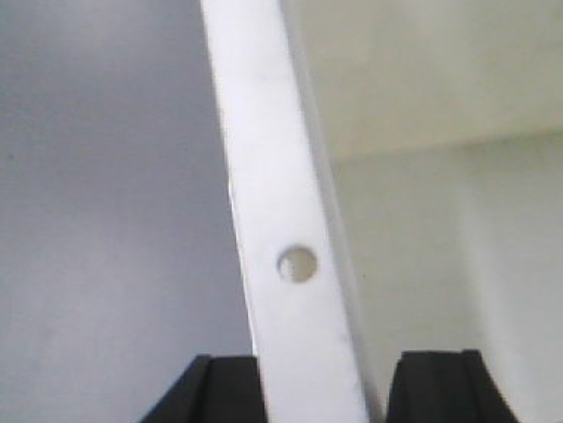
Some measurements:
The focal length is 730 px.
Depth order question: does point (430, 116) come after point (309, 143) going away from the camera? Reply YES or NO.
YES.
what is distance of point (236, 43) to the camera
Approximately 11.3 centimetres.
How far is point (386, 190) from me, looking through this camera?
Approximately 35.2 centimetres.
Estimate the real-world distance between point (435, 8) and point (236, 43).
Approximately 15.8 centimetres.
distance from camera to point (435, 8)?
Approximately 25.2 centimetres.
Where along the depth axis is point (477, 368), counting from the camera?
Approximately 10.3 centimetres.
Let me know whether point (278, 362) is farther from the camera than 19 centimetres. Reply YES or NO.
NO.
